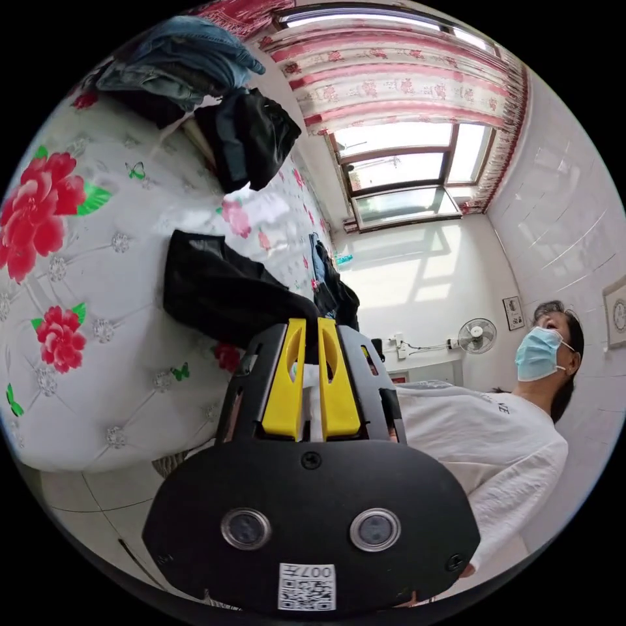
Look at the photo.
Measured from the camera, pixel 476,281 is 1.8m away.
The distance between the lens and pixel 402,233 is 2.3m.
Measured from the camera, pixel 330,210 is 2.2m away.
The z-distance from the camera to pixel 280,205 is 0.8m.
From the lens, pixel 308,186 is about 1.6m away.
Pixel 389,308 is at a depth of 2.2m.
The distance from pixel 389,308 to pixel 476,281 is 1.3m.
